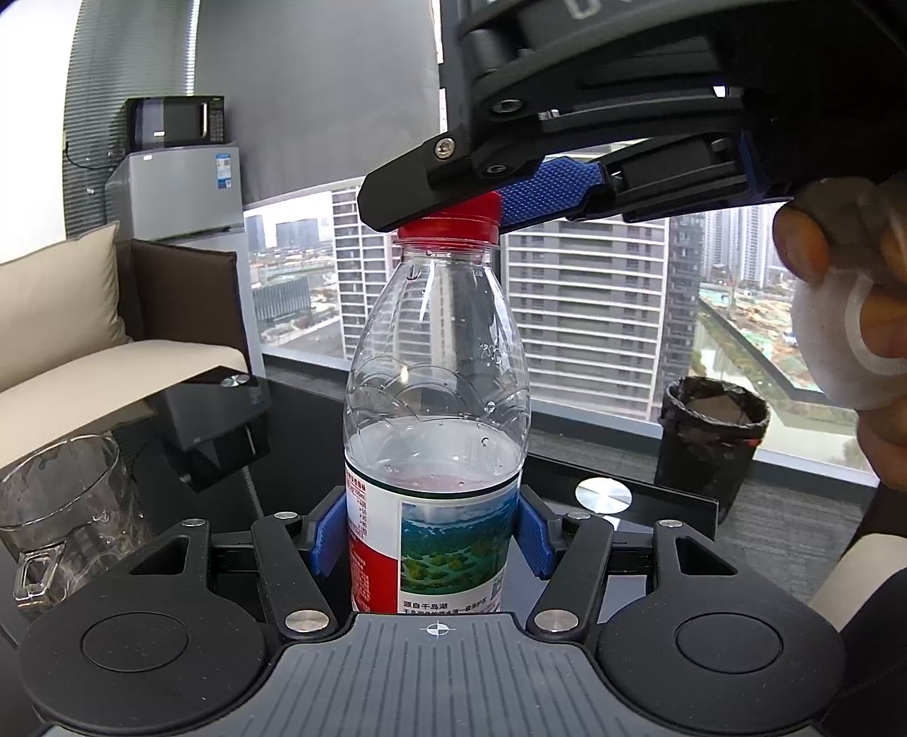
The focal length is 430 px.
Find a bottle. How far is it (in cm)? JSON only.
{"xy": [436, 413], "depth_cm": 10.2}
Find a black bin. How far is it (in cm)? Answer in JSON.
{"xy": [713, 423], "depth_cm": 70.7}
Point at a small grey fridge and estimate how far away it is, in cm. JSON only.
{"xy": [165, 195], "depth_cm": 118.6}
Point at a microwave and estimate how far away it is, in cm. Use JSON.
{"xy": [149, 123], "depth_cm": 110.3}
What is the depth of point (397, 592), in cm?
11.4
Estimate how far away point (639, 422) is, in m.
1.134
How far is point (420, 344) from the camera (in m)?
0.103
